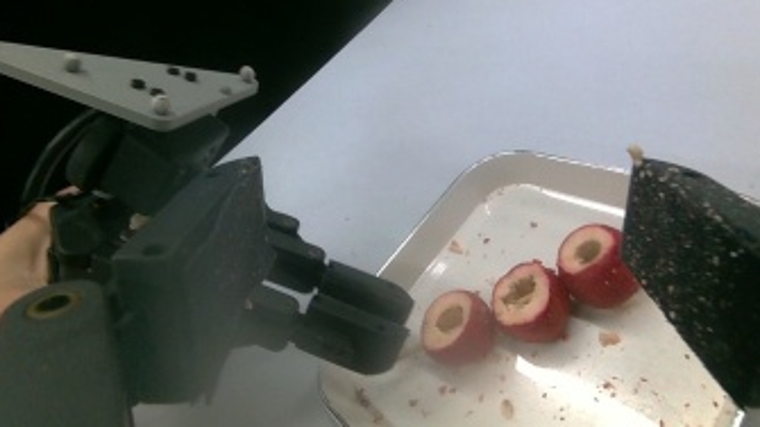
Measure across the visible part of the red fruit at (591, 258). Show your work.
Actual size ≈ 3.0 cm
Edge pixels: (581, 228), (608, 307)
Apparent size = √((608 - 581)² + (307 - 228)²) = 83 px
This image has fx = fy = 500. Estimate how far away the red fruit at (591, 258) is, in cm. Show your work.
Distance from the camera = focal length · actual size / apparent size = 500 · 3.0 / 83 = 18.1 cm
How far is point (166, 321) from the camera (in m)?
0.063
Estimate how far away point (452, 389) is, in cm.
19.4
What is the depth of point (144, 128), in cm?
16.5
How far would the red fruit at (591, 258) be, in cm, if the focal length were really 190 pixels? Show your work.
Distance from the camera = focal length · actual size / apparent size = 190 · 3.0 / 83 = 6.9 cm
